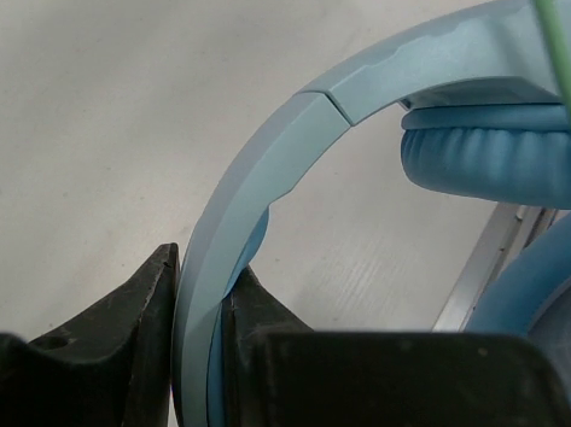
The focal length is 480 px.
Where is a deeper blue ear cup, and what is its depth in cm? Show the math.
Pixel: (514, 153)
Opposite edges: (499, 200), (503, 105)
Size in the image = √((503 - 499)² + (200 - 105)²) = 95 px
True size ≈ 2.2 cm
Distance = focal length × true size / size in the image = 480 × 2.2 / 95 = 11.1 cm
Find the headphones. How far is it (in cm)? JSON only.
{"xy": [488, 134], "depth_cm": 11.2}
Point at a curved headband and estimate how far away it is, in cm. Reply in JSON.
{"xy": [477, 56], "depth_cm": 9.7}
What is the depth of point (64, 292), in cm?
36.4
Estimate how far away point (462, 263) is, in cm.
40.3
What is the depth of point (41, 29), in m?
0.434
